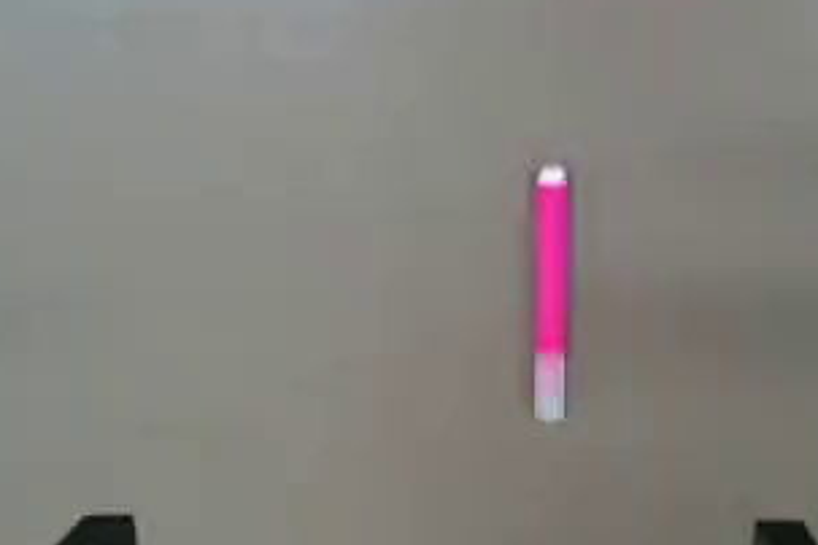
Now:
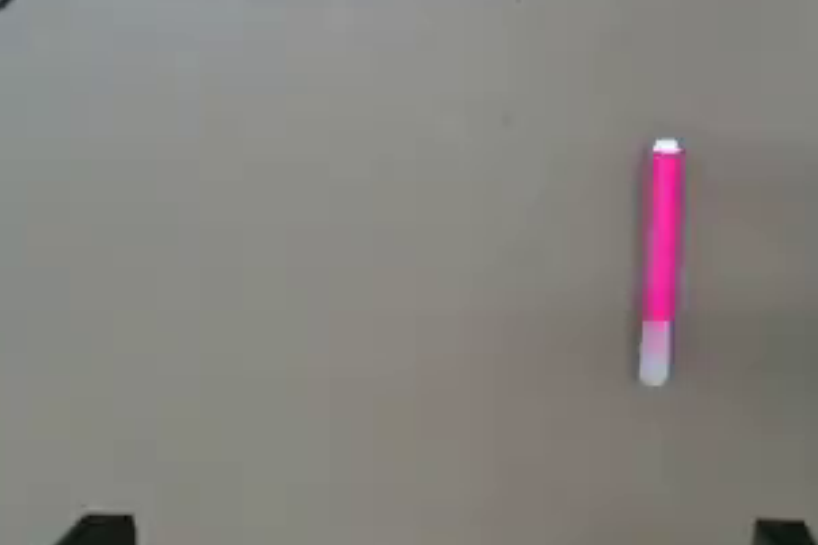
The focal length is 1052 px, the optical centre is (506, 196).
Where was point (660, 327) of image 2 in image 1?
[553, 361]
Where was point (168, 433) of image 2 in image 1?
[60, 482]
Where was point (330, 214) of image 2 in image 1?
[214, 254]
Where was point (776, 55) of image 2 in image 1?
[663, 76]
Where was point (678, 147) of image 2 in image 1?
[565, 176]
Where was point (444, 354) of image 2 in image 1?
[336, 393]
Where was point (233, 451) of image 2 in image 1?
[127, 499]
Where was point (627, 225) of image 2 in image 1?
[518, 255]
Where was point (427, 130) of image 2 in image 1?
[309, 165]
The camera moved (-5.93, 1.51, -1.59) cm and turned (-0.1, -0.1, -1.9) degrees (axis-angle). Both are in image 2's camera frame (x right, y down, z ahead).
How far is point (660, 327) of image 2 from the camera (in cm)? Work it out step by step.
In image 1: (553, 361)
Lens distortion: small
With the camera's turn undone = (553, 361) rotated by (0.1, 0.1, 1.9) degrees = (549, 361)
Parallax in x = 549 - 660 = -111 px
Pixels from centre = 549 - 506 = 43 px
Depth = (focal length * move right - pixels from centre * move ahead) / parallax = (1052 * (-5.93) - 43 * (-1.59)) / (-111) = (-6238.36 - (-68.37)) / (-111) = -6169.99 / (-111) = 55.6 cm
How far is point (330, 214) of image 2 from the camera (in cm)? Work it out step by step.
In image 1: (214, 254)
Lens distortion: small
With the camera's turn undone = (214, 254) rotated by (0.1, 0.1, 1.9) degrees = (214, 242)
Parallax in x = 214 - 330 = -116 px
Pixels from centre = 214 - 506 = -292 px
Depth = (focal length * move right - pixels from centre * move ahead) / parallax = (1052 * (-5.93) - (-292) * (-1.59)) / (-116) = (-6238.36 - 464.28) / (-116) = -6702.64 / (-116) = 57.8 cm
